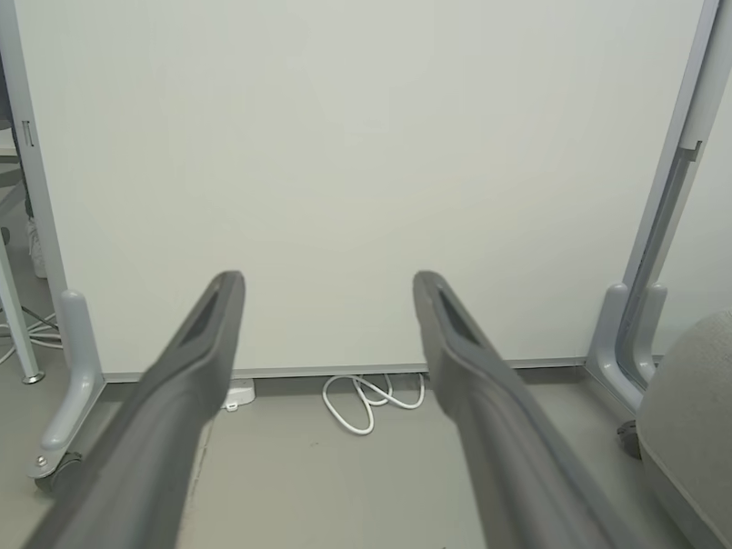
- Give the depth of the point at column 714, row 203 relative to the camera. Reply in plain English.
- It's roughly 78.1 centimetres from the lens.
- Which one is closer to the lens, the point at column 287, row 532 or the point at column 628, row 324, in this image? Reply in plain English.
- The point at column 287, row 532 sits closer.
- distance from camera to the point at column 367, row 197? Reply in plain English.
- 69.3 centimetres.
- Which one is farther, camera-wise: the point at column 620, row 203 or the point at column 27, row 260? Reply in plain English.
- The point at column 27, row 260 is more distant.
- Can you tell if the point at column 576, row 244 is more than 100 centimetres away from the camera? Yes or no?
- No.
